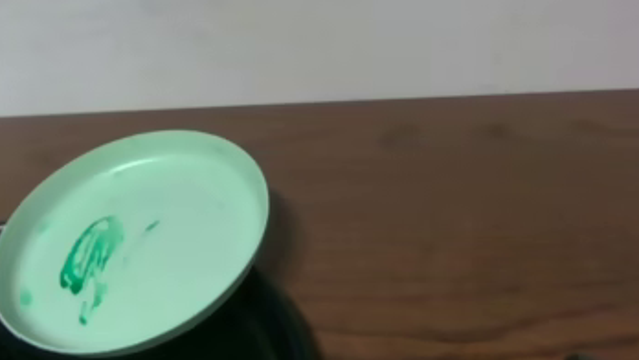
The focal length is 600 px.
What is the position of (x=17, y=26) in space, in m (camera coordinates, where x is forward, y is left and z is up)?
(0.579, 0.310, 0.158)

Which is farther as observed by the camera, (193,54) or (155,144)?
(193,54)

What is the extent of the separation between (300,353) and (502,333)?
10.9 centimetres

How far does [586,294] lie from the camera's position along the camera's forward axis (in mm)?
354

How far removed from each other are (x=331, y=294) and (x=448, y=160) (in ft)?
0.603

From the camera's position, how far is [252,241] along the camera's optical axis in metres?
0.354

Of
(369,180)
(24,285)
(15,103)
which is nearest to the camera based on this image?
(24,285)

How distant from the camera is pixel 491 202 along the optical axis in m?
0.441

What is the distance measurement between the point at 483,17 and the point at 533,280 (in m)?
0.275

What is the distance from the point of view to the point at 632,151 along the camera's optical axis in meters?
0.489

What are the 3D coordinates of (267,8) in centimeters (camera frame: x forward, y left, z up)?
(55.7, 5.0, 16.0)

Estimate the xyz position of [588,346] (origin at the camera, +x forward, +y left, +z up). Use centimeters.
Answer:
(32.1, -13.7, -8.6)

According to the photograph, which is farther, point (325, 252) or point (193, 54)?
point (193, 54)

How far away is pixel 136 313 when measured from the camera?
336 millimetres

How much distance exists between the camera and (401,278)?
0.375 meters

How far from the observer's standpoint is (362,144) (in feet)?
1.739

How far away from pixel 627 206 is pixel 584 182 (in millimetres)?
36

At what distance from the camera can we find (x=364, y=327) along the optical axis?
1.115 feet

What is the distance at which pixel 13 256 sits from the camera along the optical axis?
1.179 ft

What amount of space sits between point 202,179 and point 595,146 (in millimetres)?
314

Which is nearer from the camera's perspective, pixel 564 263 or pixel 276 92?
pixel 564 263

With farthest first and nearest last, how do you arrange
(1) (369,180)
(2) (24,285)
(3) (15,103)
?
(3) (15,103) > (1) (369,180) > (2) (24,285)

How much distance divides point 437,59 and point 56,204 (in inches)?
14.38
